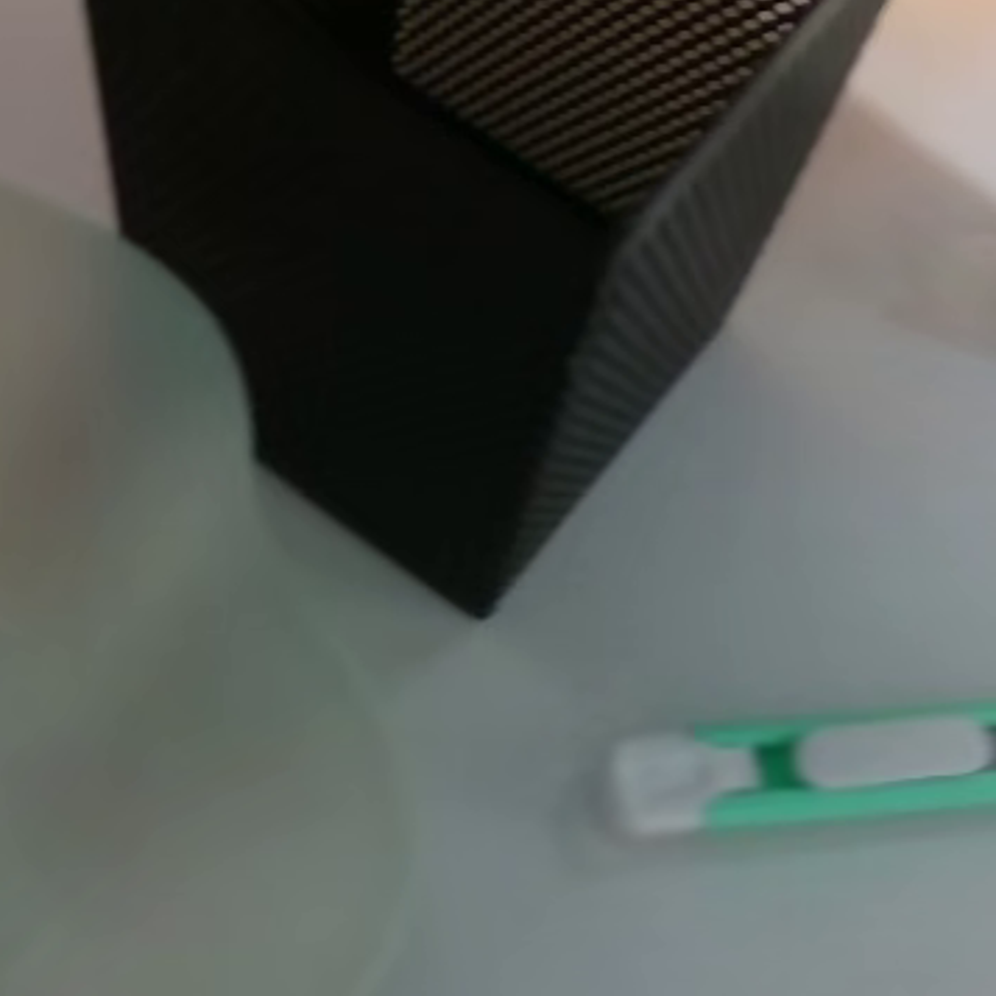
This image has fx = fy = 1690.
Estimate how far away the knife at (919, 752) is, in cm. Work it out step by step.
Physical size: about 1.5 cm
Edges: (916, 711), (925, 814)
Apparent size = sqrt((925 - 916)^2 + (814 - 711)^2) = 103 px
Distance = focal length * physical size / apparent size = 1690 * 1.5 / 103 = 24.6 cm
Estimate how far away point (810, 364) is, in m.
0.289
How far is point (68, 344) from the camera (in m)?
0.235
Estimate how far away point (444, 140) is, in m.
0.179
